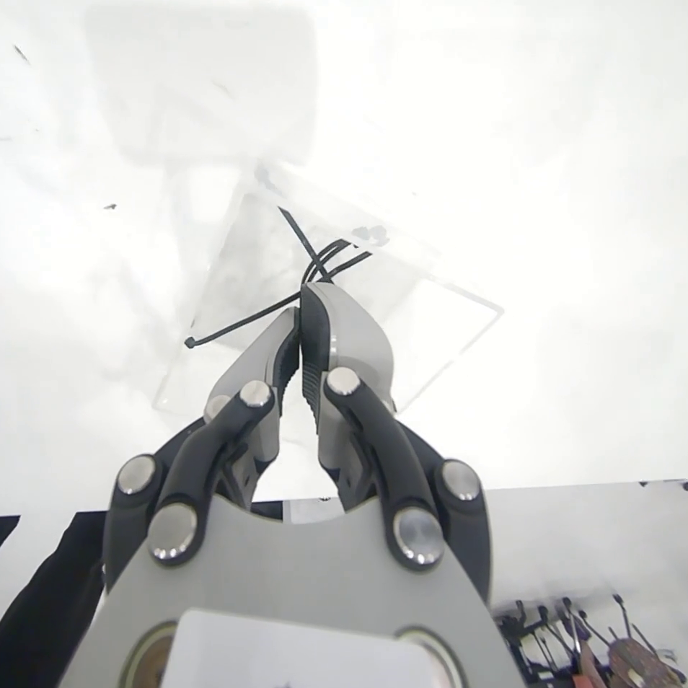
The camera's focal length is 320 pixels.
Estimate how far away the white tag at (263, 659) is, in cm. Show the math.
Physical size ≈ 3.4 cm
Endpoints: (169, 659), (428, 659)
Size in the image = 428 − 169 = 259 px
Depth = focal length × physical size ÷ size in the image = 320 × 3.4 ÷ 259 = 4.2 cm
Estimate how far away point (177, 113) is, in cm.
10.7
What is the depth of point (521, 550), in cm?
195.5
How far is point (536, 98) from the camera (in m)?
0.110
